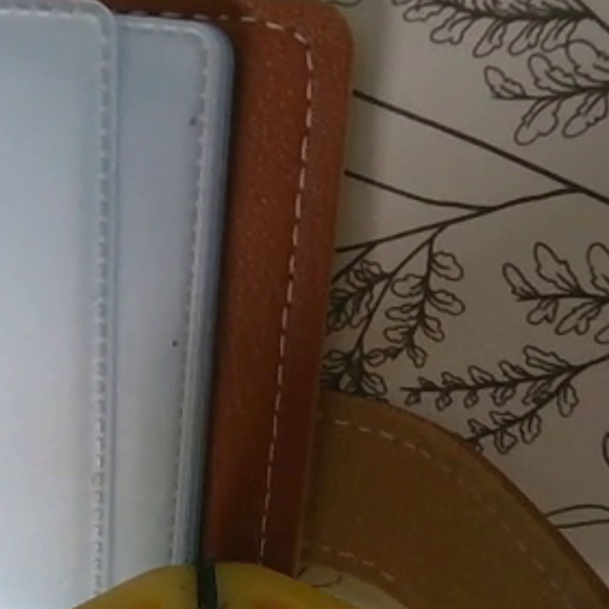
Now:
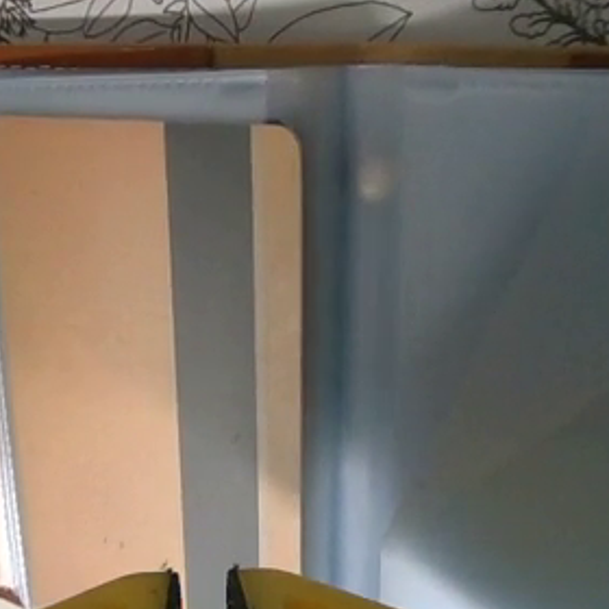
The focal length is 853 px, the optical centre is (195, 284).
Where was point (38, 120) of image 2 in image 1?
out of view
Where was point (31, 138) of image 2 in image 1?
out of view
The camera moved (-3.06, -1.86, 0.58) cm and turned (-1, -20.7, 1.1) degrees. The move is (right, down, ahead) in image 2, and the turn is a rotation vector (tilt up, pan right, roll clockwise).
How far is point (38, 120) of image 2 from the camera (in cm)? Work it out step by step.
Match in image 1: out of view, so can't triangulate
Depth by eye ≈ 12.0 cm
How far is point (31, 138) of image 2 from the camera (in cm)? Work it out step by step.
Match in image 1: out of view, so can't triangulate
Depth by eye ≈ 12.2 cm
